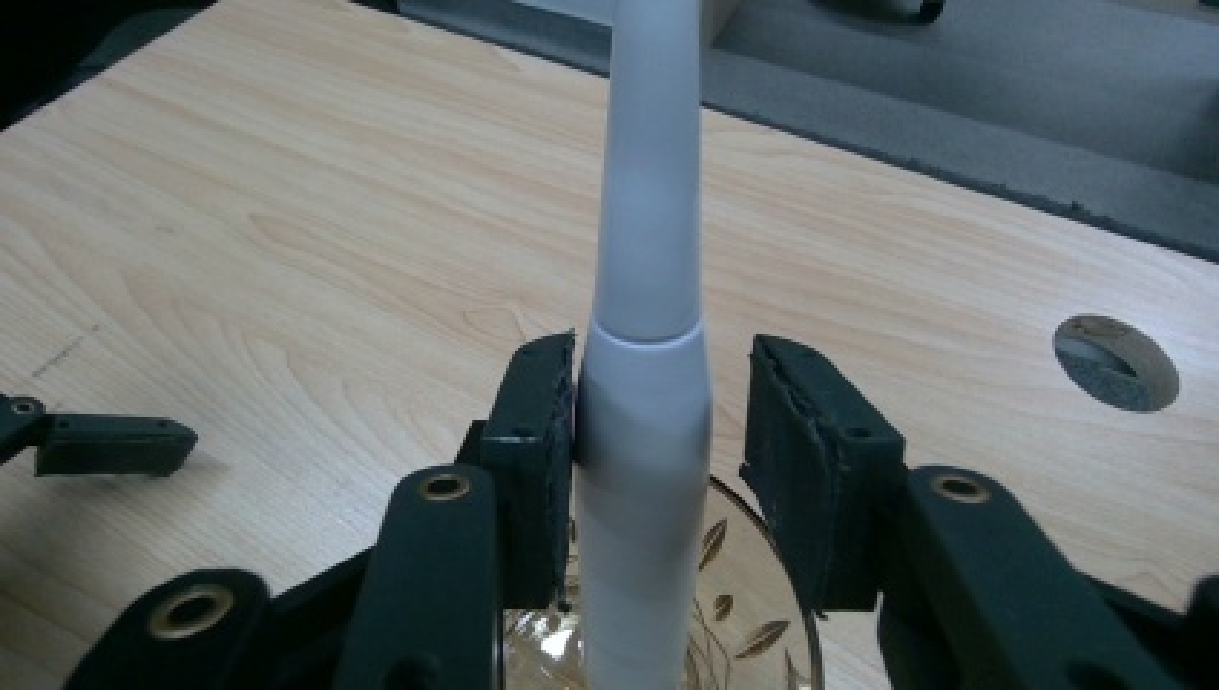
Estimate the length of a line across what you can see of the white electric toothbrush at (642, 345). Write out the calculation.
True span ≈ 1.6 cm
Edges: (587, 345), (705, 345)
Span in the image = 705 - 587 = 118 px
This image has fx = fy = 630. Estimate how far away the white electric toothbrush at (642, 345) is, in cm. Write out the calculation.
Distance from the camera = focal length * true span / span in the image = 630 * 1.6 / 118 = 8.5 cm
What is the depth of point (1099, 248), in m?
0.306
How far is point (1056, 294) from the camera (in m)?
0.288
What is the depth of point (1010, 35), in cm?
149.5
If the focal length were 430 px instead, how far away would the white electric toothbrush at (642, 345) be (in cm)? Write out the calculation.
Distance from the camera = focal length * true span / span in the image = 430 * 1.6 / 118 = 5.8 cm
